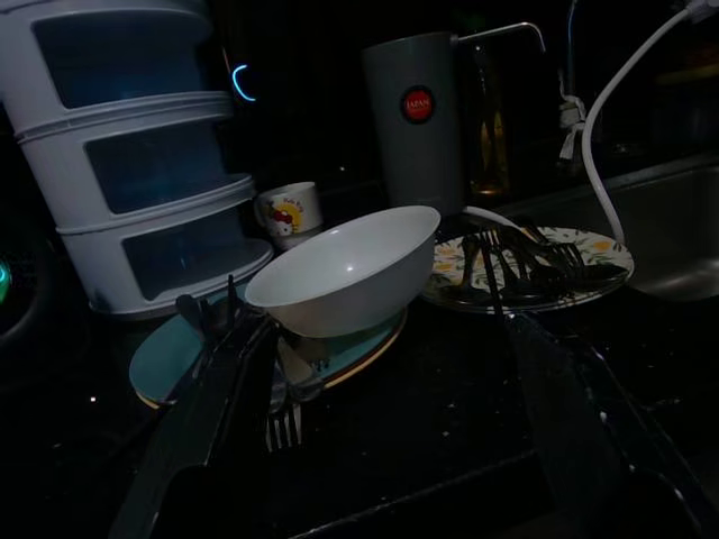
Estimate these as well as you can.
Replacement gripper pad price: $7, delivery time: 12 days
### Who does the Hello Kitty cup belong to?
Can't tell from the photo.

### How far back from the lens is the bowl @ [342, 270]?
Roughly 40 cm.

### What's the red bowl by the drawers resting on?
The bowl is white, not red; it's on a teal plate.

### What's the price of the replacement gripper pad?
$7

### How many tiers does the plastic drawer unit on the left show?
Three

